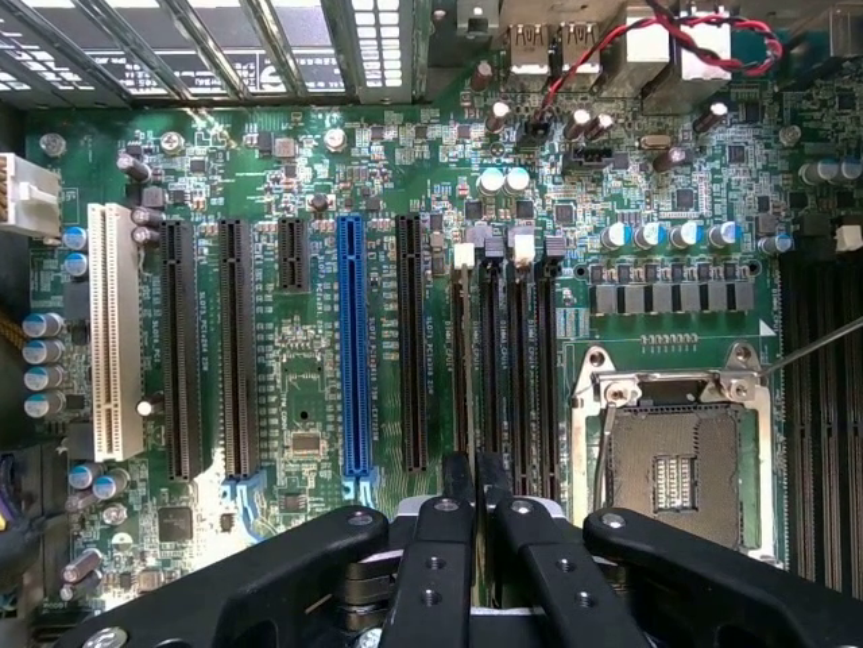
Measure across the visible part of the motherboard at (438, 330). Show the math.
True size ≈ 27.1 cm
Edge pixels: (32, 358), (781, 308)
Size in the image = √((781 − 32)² + (358 − 308)²) = 751 px
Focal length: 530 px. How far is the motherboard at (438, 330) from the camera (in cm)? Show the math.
Distance from the camera = focal length × true size ÷ size in the image = 530 × 27.1 ÷ 751 = 19.1 cm
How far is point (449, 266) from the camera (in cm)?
19.4
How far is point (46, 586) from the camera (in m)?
0.177
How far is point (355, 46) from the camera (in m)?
0.154
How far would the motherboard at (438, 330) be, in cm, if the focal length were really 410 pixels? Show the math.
Distance from the camera = focal length × true size ÷ size in the image = 410 × 27.1 ÷ 751 = 14.8 cm
